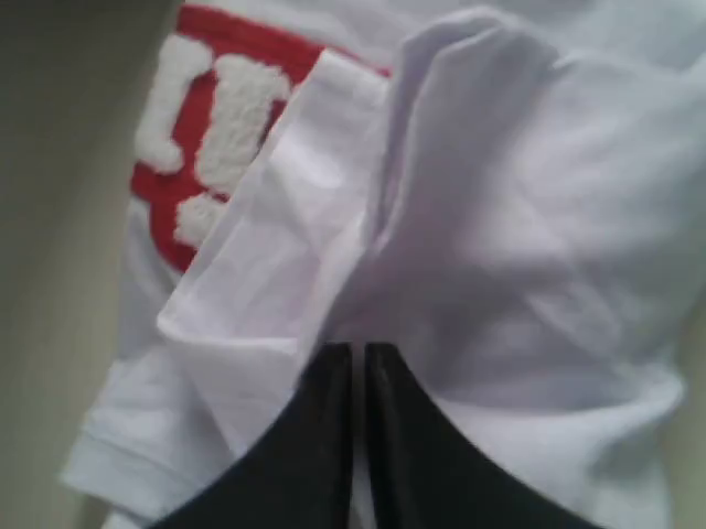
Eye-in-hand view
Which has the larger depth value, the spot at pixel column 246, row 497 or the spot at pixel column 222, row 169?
the spot at pixel column 222, row 169
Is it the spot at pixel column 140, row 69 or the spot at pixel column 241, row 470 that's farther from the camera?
the spot at pixel column 140, row 69
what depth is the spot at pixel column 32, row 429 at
23.3 cm
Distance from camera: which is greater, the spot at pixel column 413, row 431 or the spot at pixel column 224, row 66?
the spot at pixel column 224, row 66
